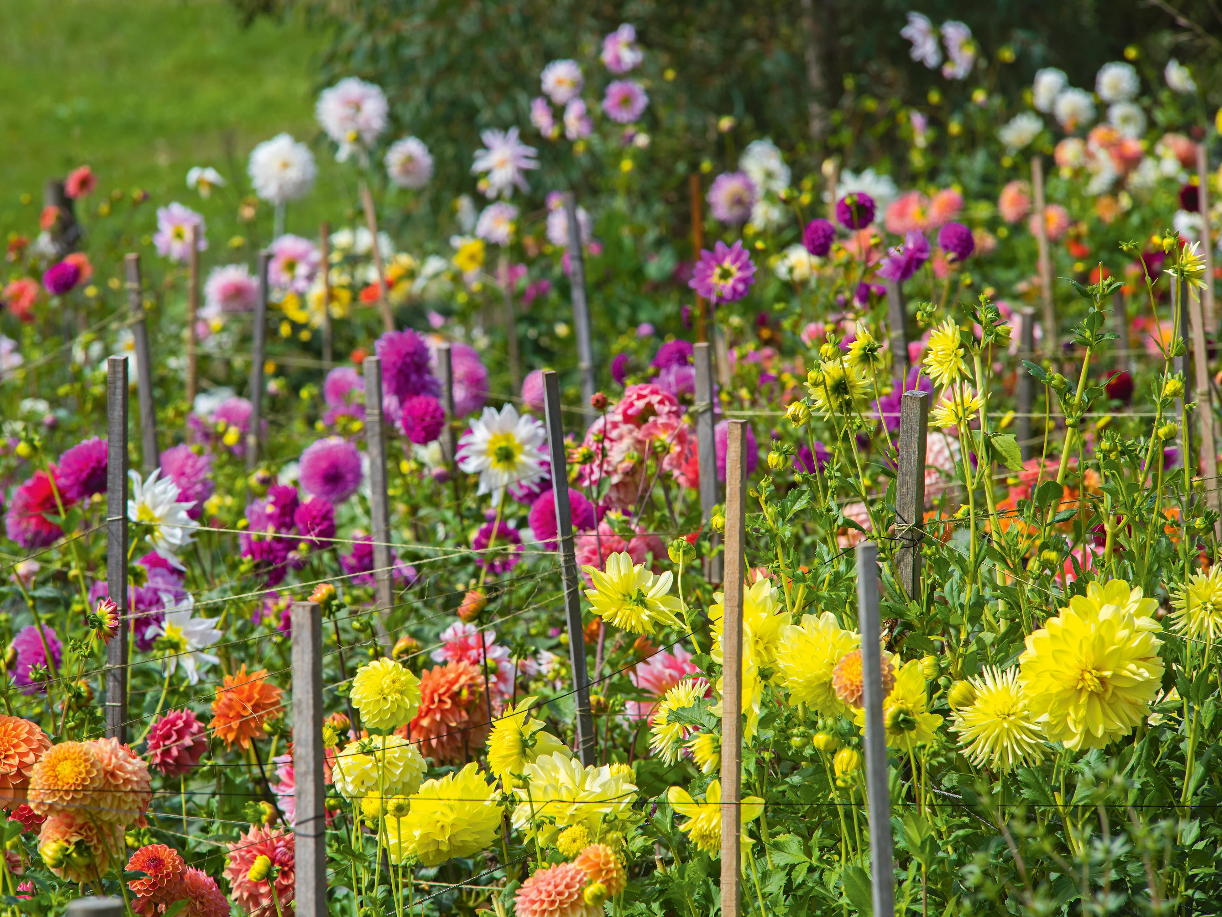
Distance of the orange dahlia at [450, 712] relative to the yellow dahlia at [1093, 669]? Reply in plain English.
About 0.83 metres apart.

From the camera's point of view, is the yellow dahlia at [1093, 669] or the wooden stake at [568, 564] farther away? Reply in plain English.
It's the wooden stake.

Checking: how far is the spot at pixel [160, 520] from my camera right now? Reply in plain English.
Roughly 2.34 metres.

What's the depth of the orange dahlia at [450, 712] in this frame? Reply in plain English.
Close to 2.11 metres.

